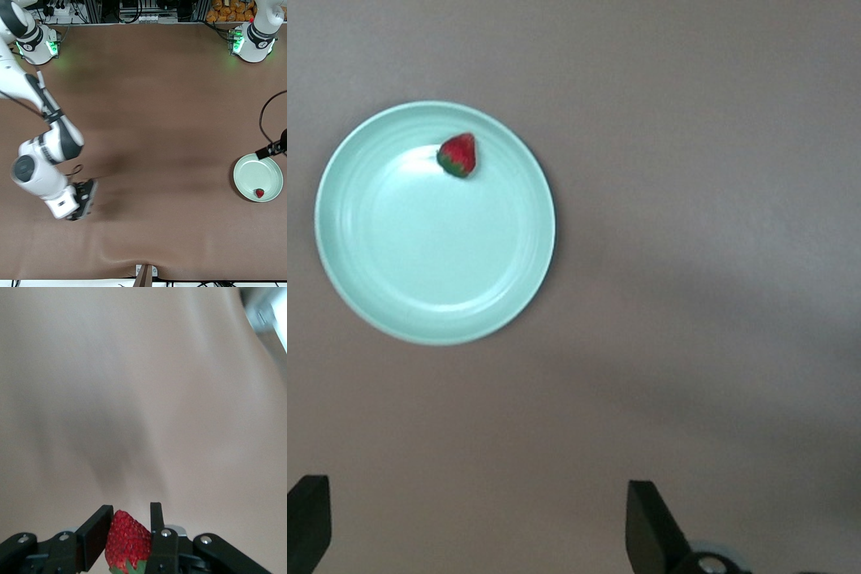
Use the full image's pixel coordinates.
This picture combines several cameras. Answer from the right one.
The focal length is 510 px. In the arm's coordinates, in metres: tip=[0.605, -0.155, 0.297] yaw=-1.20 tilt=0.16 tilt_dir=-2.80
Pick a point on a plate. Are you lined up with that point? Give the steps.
Plate: pixel (433, 260)
Spot straight below the gripper: (500, 310)
Gap right in the picture ≈ -0.058 m
Gap up in the picture ≈ 0.042 m
Picture right, in the arm's axes = (cos(yaw), sin(yaw)) = (cos(-1.20), sin(-1.20)) = (0.362, -0.932)
Picture up, in the arm's axes = (-sin(yaw), cos(yaw)) = (0.932, 0.362)
Move = gap right × picture right + gap up × picture up = -0.058 × (0.362, -0.932) + 0.042 × (0.932, 0.362) = (0.018, 0.069) m
Target = tip + move = (0.605, -0.155) + (0.018, 0.069) = (0.623, -0.086) m
Distance to move = √(0.018² + 0.069²) = 0.071 m
Lined up (within 0.02 m)? 0.071 ≥ 0.02, so no
